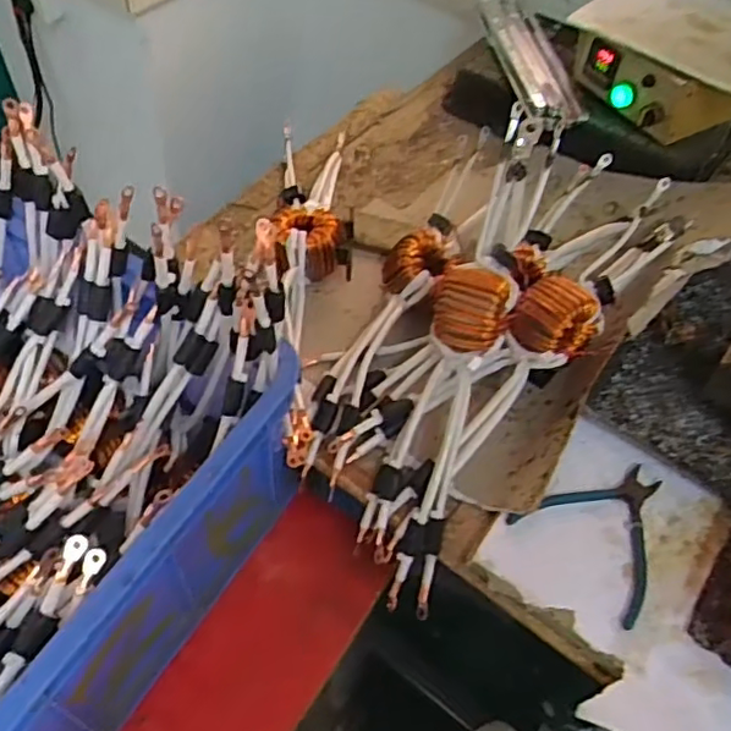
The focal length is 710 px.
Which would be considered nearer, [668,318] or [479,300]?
[479,300]

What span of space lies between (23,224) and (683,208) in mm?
717

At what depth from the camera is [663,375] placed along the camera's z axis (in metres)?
0.739

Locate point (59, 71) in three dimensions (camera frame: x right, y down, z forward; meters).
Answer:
(-0.619, -0.594, 1.428)

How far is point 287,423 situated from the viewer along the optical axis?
0.652m

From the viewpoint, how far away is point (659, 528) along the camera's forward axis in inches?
25.28

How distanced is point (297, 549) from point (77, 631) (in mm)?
272

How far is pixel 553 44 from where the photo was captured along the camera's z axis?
105.1 centimetres

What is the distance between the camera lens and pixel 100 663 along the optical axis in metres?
0.530

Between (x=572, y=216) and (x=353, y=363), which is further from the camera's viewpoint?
(x=572, y=216)

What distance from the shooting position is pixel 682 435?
2.316 feet

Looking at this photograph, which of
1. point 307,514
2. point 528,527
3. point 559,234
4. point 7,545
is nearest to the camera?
point 7,545

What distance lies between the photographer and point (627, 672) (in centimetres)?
55.5

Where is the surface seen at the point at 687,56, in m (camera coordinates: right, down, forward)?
(0.390, -0.374, 0.856)

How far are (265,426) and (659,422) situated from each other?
0.403 meters

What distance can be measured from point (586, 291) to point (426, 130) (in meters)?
0.447

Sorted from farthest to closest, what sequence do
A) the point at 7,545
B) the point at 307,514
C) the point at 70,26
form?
the point at 70,26 > the point at 307,514 > the point at 7,545

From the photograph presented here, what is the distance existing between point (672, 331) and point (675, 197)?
23.8 cm

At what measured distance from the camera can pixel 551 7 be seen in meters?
1.119

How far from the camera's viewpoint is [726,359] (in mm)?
677

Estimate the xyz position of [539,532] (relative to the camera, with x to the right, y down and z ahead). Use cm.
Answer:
(15.5, 14.8, 62.8)

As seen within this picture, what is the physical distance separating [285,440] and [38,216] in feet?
1.012

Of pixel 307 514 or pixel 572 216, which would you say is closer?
pixel 307 514
